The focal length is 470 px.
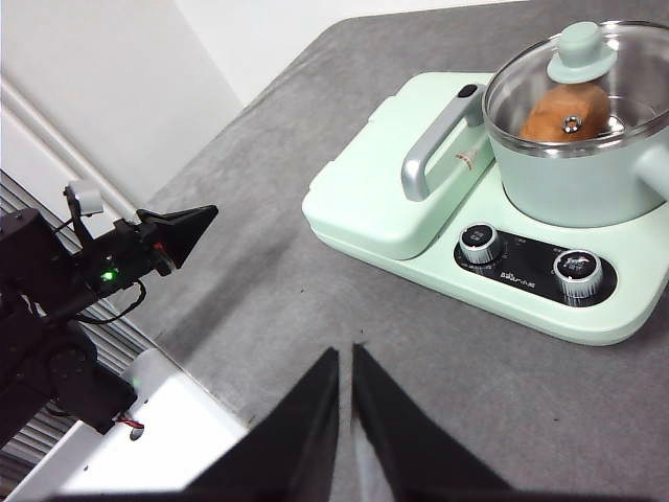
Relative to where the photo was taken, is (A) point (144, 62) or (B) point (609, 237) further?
(A) point (144, 62)

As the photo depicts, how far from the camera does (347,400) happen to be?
0.45m

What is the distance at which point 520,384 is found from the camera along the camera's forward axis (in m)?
0.39

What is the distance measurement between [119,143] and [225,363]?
1114 mm

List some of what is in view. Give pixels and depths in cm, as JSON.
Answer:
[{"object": "oblong orange-brown potato", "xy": [566, 111], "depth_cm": 37.1}]

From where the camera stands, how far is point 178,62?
144.8 centimetres

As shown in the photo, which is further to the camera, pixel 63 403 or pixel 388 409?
pixel 63 403

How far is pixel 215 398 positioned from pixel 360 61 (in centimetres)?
66.4

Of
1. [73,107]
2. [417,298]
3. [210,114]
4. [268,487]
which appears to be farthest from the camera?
[210,114]

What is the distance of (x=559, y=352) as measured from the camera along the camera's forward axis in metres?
0.39

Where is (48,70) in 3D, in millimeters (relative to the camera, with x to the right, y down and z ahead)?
(-770, -468, 1236)

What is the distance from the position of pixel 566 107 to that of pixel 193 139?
138.8 centimetres

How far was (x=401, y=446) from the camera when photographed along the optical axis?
0.08 metres

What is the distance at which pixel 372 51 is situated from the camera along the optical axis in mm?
896

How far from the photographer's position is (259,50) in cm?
134.1

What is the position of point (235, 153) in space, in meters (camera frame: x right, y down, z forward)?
(-0.198, -0.178, 0.871)

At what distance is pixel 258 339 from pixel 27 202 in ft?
3.41

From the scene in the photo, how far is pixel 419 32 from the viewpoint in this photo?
2.830 ft
